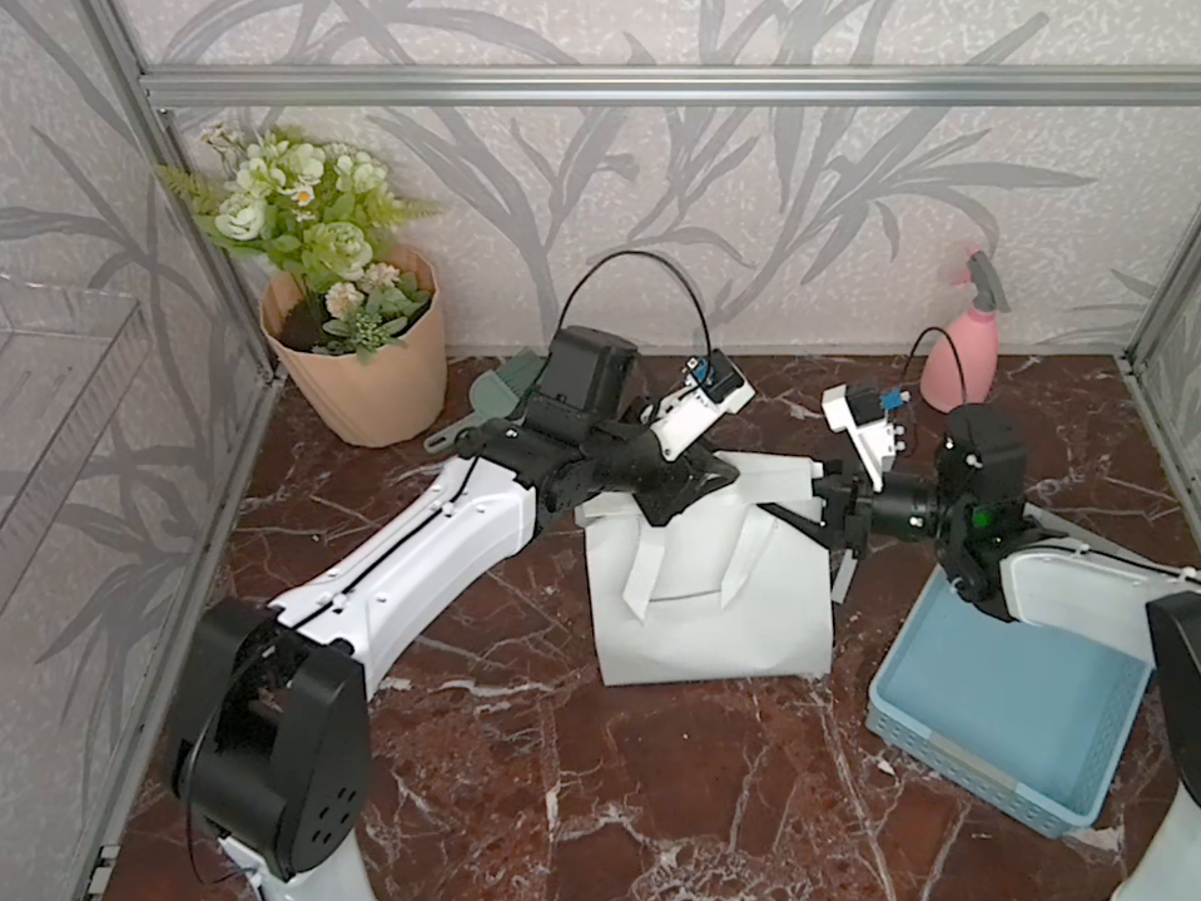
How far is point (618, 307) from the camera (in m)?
1.22
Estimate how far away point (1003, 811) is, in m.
0.84
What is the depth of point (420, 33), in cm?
94.0
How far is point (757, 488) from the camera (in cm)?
83.0
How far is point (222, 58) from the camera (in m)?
0.95
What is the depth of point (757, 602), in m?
0.86
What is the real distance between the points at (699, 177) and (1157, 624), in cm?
72.9
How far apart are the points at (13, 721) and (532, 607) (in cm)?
47.3
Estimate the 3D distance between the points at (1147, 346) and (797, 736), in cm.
74.7
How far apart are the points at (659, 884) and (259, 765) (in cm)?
45.3
